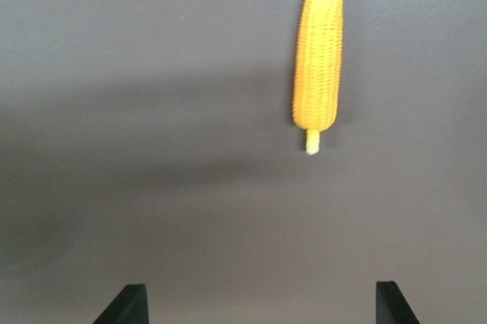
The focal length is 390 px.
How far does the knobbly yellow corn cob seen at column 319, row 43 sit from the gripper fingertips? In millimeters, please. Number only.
292
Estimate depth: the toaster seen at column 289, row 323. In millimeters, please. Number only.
not in this picture
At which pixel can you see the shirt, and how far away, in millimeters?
not in this picture
